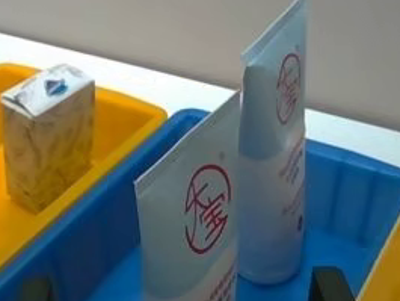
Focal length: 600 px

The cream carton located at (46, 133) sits 399 mm from the camera.
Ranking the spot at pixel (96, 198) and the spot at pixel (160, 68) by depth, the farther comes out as the spot at pixel (160, 68).
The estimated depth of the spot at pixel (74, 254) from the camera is 349 mm.
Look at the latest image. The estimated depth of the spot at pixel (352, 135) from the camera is 538 mm.
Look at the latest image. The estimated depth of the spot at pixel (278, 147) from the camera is 313 mm.
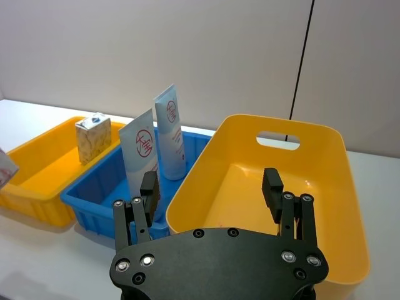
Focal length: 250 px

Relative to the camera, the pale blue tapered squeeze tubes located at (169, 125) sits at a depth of 400 mm.
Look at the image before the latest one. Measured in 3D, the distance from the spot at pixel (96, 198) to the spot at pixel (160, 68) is 309 mm.
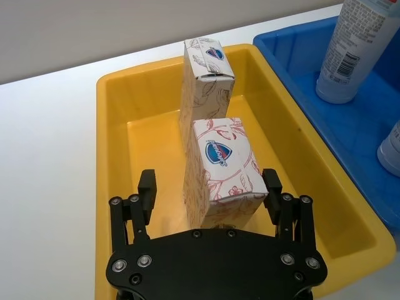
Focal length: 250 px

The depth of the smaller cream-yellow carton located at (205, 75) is 191 mm.
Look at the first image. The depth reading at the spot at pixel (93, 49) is 674 mm.
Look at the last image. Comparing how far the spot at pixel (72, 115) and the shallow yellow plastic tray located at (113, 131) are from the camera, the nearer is the shallow yellow plastic tray located at (113, 131).
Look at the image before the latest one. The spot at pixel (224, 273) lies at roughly 95 mm from the camera.
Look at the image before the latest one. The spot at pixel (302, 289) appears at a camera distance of 95 mm.
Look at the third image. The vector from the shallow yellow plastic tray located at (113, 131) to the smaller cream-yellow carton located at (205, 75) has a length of 106 mm.
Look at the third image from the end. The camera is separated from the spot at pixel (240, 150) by 314 mm.
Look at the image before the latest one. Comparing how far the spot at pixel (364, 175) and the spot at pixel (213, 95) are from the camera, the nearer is the spot at pixel (364, 175).
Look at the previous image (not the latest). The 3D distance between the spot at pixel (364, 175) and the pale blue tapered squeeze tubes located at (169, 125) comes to 404 mm.
